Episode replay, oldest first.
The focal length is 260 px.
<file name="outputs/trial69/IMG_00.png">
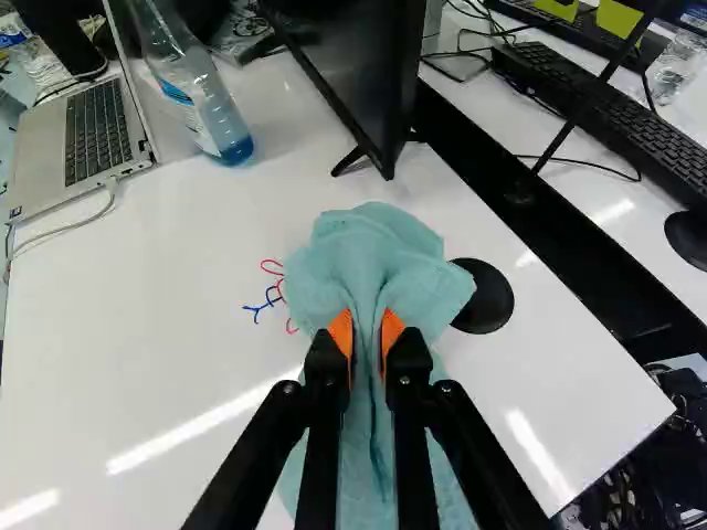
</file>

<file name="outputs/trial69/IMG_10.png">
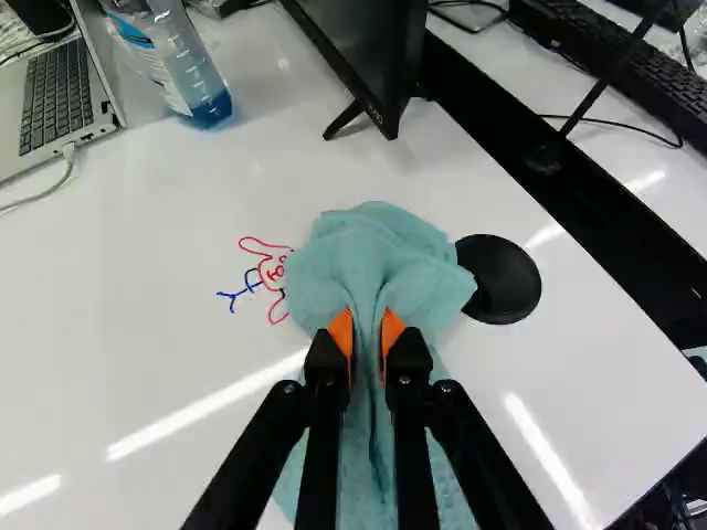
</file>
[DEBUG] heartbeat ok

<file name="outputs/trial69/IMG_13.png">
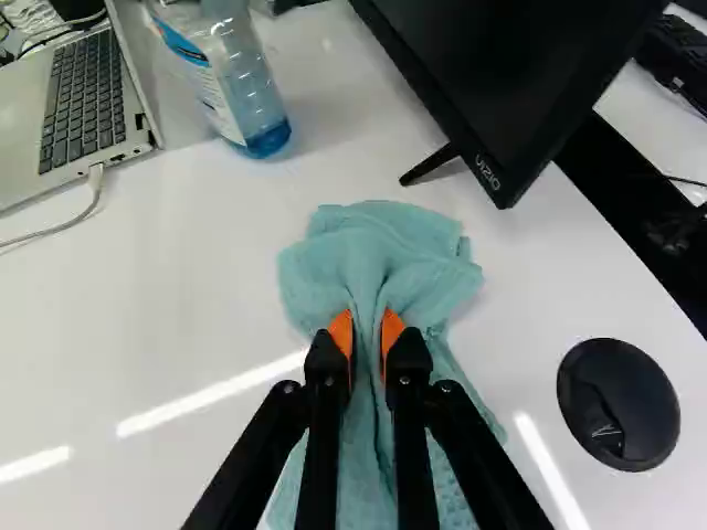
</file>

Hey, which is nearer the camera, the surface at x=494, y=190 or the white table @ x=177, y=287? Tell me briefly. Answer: Looks like the surface at x=494, y=190.
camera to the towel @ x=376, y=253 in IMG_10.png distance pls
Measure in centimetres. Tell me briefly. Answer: 18.5 centimeters from the camera.
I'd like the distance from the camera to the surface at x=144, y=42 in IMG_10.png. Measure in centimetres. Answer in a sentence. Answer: Its depth is about 24.4 centimeters.
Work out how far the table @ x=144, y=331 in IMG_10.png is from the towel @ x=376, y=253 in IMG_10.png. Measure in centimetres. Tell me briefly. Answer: Looks like 21.7 centimeters.
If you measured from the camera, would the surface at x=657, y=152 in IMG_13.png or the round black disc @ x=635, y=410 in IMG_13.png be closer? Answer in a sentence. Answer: That's the round black disc @ x=635, y=410 in IMG_13.png.
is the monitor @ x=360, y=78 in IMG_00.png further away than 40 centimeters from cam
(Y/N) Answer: N.
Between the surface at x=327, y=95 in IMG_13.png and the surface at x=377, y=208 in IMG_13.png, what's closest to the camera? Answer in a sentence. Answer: The surface at x=377, y=208 in IMG_13.png is the nearer one.
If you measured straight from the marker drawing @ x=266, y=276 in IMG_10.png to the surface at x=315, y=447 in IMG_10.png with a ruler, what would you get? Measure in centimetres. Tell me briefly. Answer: Straight line: 17.9 centimeters.
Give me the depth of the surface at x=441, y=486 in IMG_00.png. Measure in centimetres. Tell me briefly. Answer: Depth: 16.5 centimeters.
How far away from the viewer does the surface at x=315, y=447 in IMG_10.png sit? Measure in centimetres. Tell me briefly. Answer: 9.8 centimeters.
